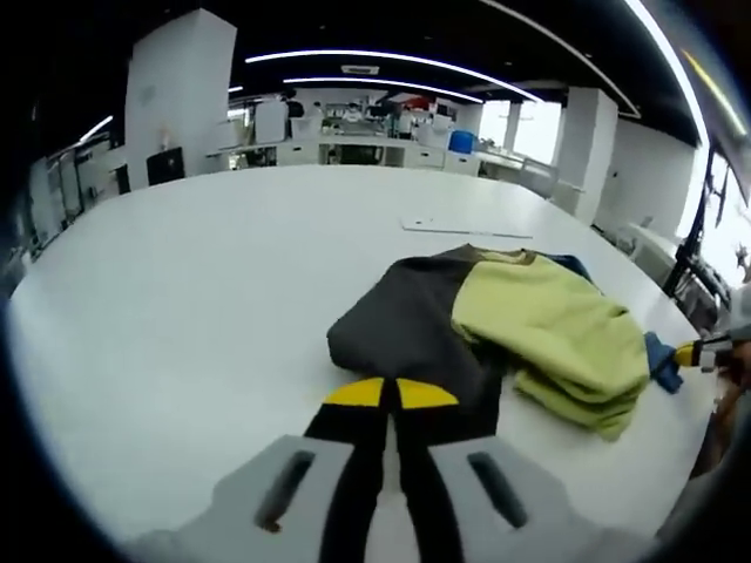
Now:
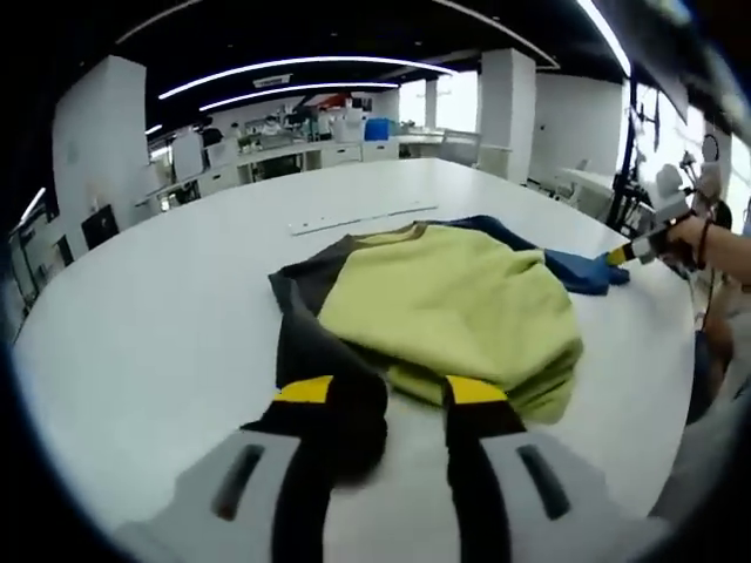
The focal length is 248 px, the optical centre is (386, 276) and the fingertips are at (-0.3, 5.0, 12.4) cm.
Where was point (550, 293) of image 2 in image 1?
[635, 337]
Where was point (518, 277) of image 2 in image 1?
[614, 319]
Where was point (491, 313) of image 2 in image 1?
[595, 342]
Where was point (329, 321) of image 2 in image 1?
[465, 322]
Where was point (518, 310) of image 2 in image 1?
[615, 343]
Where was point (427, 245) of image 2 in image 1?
[537, 273]
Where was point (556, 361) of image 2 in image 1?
[631, 390]
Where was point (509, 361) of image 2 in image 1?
[608, 380]
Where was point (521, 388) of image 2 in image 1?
[606, 405]
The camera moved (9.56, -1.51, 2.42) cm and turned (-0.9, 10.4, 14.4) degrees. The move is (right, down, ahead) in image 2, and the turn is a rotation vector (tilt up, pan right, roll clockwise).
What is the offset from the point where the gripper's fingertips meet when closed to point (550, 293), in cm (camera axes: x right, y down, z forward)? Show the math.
In image 1: (635, 337)
Lens distortion: too large to triangulate
Depth by eye ≈ 16.6 cm
Right of the camera ≈ 13.1 cm
Down from the camera ≈ 1.4 cm
Offset = (right, down, depth) - fingertips = (13.1, 1.4, 16.6) - (-0.3, 5.0, 12.4) = (13.4, -3.6, 4.2) cm
Between the fingers? no
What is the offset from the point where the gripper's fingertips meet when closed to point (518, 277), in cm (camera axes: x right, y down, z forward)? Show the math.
In image 1: (614, 319)
Lens distortion: too large to triangulate
Depth by eye ≈ 19.1 cm
Right of the camera ≈ 11.2 cm
Down from the camera ≈ 0.1 cm
Offset = (right, down, depth) - fingertips = (11.2, 0.1, 19.1) - (-0.3, 5.0, 12.4) = (11.5, -4.9, 6.7) cm
Between the fingers? no
